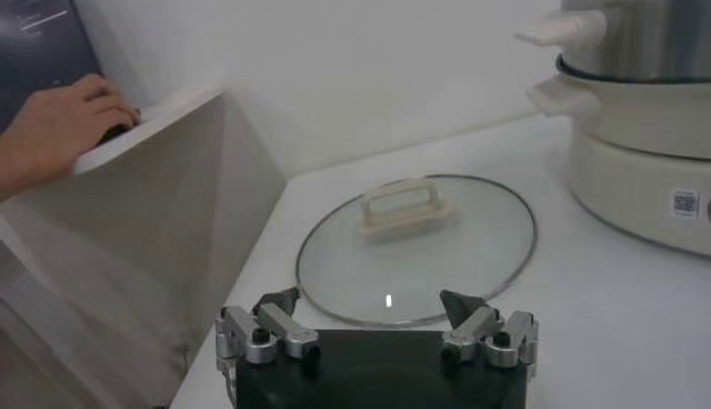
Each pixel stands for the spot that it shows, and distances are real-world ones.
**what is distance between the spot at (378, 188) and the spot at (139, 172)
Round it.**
59 cm.

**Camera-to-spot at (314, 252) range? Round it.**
45 cm.

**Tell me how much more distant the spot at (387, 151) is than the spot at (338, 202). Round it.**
12 cm.

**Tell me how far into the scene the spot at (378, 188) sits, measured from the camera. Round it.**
41 cm.

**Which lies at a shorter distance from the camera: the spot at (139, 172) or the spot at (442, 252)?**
The spot at (442, 252).

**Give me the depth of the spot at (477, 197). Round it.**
46 cm.

